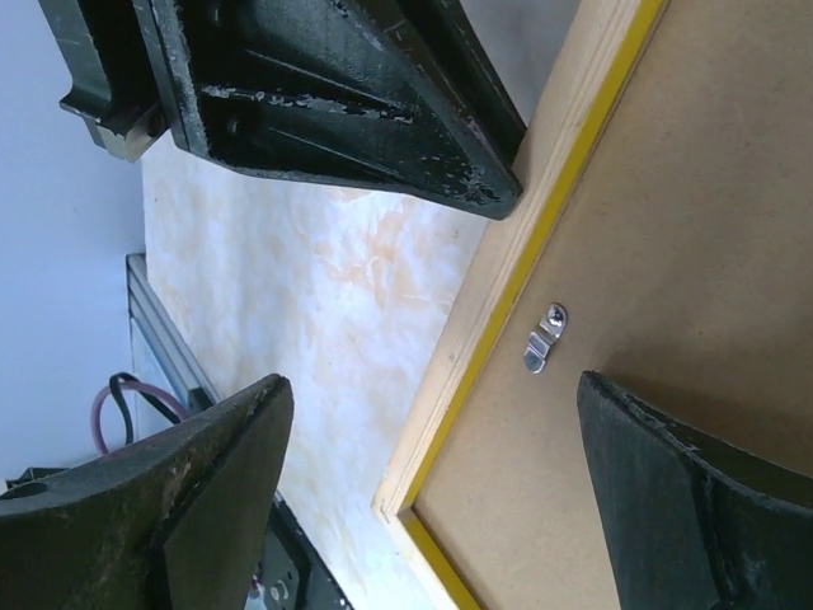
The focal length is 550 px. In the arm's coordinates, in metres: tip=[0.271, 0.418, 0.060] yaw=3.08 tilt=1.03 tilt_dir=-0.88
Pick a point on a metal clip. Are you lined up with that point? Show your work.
Metal clip: pixel (545, 336)
Going straight down, the gripper lands at: (516, 362)
Error right in the picture ~ 0.011 m
Error up in the picture ~ 0.011 m
Picture right, in the arm's axes = (cos(yaw), sin(yaw)) = (cos(3.08), sin(3.08)) = (-0.998, 0.062)
Picture up, in the arm's axes = (-sin(yaw), cos(yaw)) = (-0.062, -0.998)
Move = error right * picture right + error up * picture up = 0.011 * (-0.998, 0.062) + 0.011 * (-0.062, -0.998) = (-0.012, -0.010) m
Target = tip + move = (0.271, 0.418) + (-0.012, -0.010) = (0.259, 0.408) m
Length of the move = sqrt((-0.012)**2 + (-0.010)**2) = 0.016 m
Lined up (within 0.02 m)? 0.016 < 0.02, so yes
